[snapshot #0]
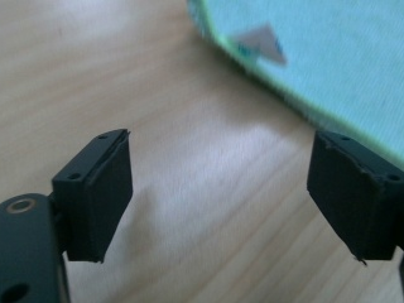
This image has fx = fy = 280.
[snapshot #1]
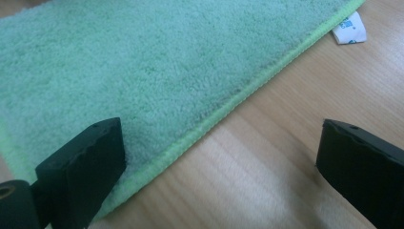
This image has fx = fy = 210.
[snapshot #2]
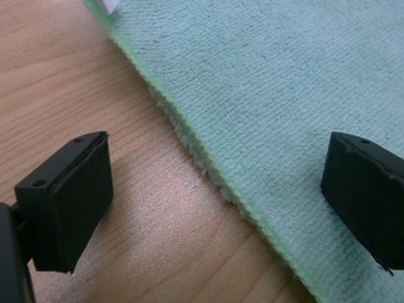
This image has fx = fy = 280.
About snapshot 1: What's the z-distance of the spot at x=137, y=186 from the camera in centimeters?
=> Roughly 9.2 centimetres.
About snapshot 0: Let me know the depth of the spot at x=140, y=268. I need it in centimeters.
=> Roughly 11.4 centimetres.
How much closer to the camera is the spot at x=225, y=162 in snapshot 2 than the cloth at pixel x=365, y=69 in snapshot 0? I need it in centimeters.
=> 7.0 centimetres.
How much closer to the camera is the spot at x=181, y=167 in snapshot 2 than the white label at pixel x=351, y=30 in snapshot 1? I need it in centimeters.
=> 3.4 centimetres.
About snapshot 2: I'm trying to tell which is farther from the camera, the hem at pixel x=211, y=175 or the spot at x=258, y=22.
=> The spot at x=258, y=22.
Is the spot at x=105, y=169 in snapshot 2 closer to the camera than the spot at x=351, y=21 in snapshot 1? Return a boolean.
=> True
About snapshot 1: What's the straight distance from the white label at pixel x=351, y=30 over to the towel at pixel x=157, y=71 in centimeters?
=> Roughly 13.3 centimetres.
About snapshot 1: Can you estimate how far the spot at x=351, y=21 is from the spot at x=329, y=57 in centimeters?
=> Roughly 3.8 centimetres.
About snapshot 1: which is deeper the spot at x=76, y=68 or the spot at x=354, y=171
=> The spot at x=76, y=68.
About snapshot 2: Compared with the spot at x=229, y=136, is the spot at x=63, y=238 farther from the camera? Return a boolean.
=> False
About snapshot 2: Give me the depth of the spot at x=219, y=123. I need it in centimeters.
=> Roughly 10.2 centimetres.
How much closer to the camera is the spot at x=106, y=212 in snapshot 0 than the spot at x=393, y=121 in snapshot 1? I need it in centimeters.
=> 3.2 centimetres.
